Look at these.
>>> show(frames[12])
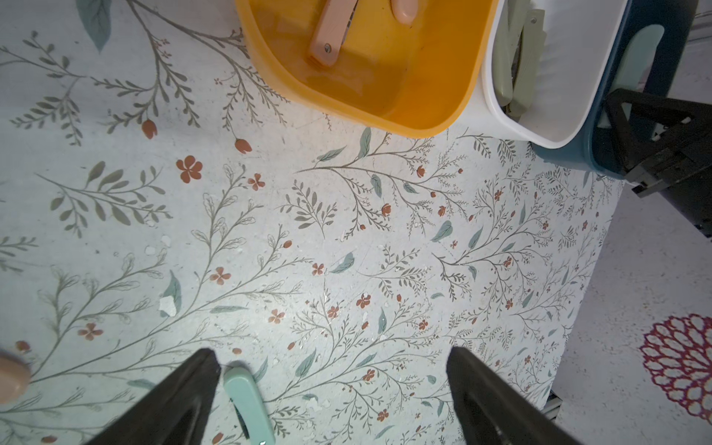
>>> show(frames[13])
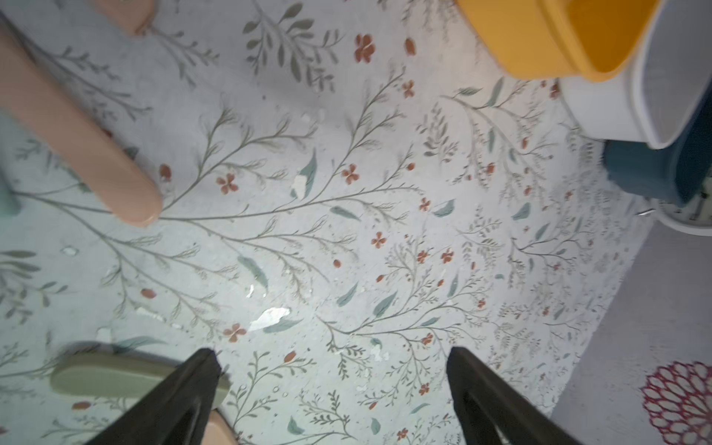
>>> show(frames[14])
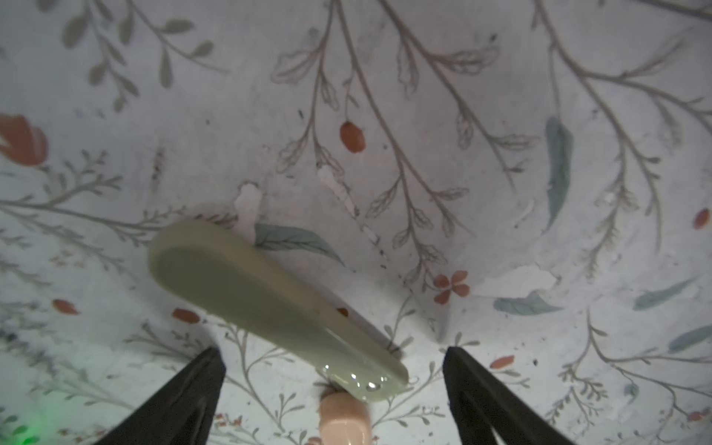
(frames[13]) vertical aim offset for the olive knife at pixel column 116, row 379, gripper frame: Down by 6.4 centimetres
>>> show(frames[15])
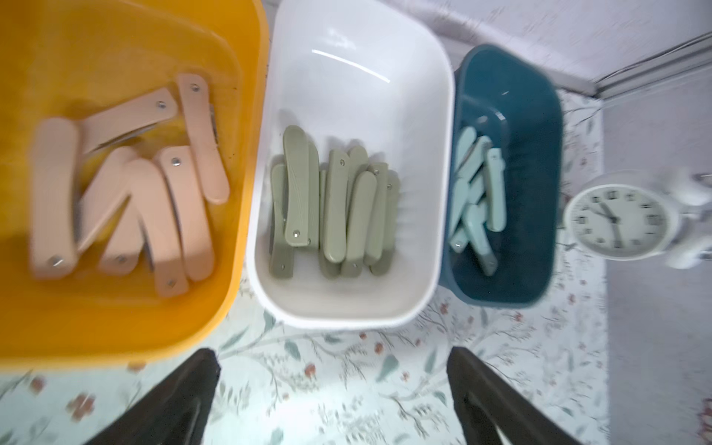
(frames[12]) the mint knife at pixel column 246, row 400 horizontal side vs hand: Left
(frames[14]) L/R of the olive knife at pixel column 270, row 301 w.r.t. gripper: Left
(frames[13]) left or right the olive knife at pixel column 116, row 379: Left
